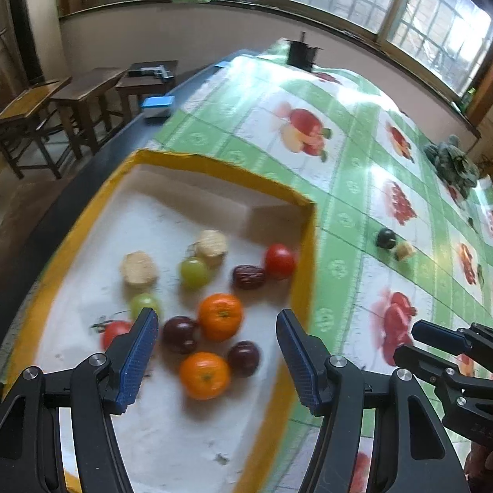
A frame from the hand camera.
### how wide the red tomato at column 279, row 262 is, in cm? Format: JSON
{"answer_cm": 3}

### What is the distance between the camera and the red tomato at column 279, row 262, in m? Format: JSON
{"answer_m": 0.20}

